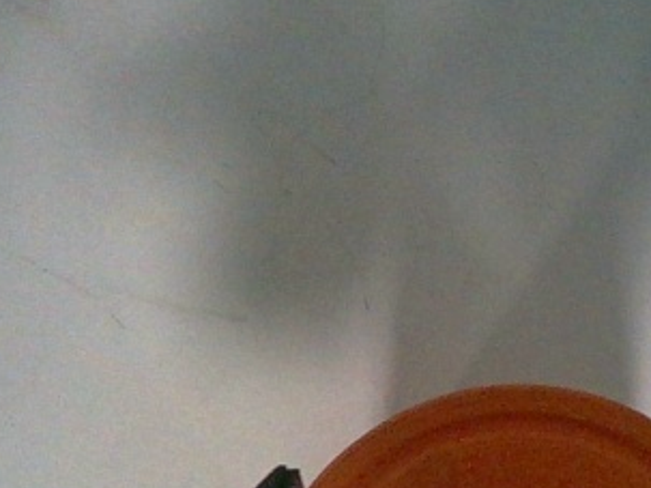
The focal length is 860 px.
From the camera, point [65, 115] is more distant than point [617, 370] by 2.8 cm.
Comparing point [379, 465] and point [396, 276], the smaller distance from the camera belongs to point [379, 465].
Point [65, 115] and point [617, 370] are 11.3 cm apart.
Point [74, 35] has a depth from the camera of 17.5 cm.
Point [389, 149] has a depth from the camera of 15.9 cm.
